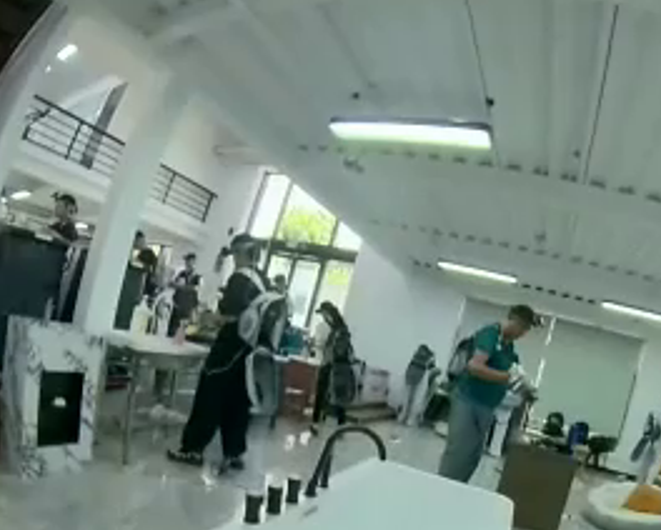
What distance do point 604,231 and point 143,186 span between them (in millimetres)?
3977

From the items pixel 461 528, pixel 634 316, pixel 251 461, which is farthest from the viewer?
pixel 634 316

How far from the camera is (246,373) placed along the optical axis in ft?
8.925

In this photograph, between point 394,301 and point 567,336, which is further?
point 394,301

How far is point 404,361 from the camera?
4575 millimetres

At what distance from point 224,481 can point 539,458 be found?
2.123 metres

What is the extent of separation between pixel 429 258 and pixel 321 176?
1601 mm

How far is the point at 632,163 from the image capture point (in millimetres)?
2317

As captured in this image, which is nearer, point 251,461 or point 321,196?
point 251,461

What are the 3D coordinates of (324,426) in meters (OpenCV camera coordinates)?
(-0.144, 1.755, 4.057)

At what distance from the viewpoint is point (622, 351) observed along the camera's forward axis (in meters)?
3.534

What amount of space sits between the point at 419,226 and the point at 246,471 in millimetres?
3486

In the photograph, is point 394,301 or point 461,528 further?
point 394,301

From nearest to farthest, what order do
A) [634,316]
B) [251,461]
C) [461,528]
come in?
[461,528] < [251,461] < [634,316]

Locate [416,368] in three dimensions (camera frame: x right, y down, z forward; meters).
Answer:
(1.018, 1.243, 4.465)

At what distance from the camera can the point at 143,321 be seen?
9.779 feet

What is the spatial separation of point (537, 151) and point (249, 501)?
3.039m

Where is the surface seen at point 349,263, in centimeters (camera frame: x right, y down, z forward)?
(22.9, -1.9, 495.9)

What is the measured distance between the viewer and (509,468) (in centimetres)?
186.1

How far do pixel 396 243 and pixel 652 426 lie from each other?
396.7 cm

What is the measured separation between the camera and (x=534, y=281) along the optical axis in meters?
4.173

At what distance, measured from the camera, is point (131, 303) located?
10.026ft

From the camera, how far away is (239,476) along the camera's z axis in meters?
2.524
